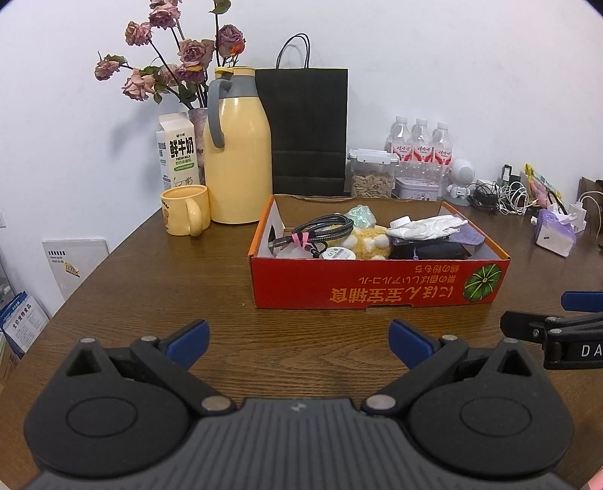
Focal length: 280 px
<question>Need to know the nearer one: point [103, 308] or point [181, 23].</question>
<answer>point [103, 308]</answer>
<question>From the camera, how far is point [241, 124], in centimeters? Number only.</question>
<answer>47.3</answer>
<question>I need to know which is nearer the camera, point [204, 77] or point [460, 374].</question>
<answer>point [460, 374]</answer>
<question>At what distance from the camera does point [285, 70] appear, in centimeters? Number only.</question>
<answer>54.8</answer>
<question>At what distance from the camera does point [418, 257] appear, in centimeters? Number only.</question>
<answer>34.3</answer>
